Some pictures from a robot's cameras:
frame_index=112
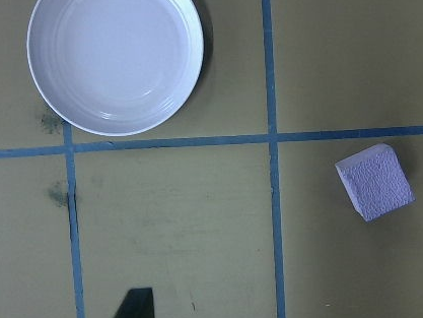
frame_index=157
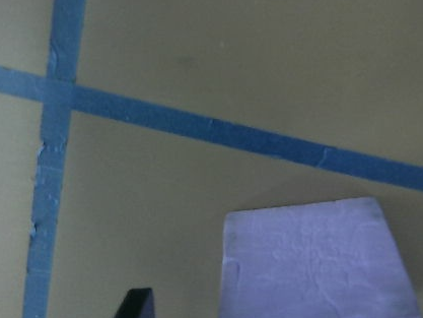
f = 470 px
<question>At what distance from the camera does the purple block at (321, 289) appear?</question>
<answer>around 13.8 cm</answer>
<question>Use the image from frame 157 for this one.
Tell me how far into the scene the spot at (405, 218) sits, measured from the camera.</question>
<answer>around 18.3 cm</answer>
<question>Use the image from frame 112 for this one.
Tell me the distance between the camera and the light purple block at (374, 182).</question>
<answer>around 46.0 cm</answer>
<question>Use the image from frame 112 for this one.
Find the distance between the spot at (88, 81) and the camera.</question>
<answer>around 55.5 cm</answer>
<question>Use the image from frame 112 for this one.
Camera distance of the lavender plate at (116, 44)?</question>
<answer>around 54.5 cm</answer>
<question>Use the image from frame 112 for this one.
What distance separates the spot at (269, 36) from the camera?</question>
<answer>around 52.0 cm</answer>
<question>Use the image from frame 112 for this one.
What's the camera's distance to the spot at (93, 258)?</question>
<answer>around 58.5 cm</answer>
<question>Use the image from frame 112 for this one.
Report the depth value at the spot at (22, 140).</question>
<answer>around 58.1 cm</answer>
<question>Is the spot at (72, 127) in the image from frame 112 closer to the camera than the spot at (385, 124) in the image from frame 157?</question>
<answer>no</answer>
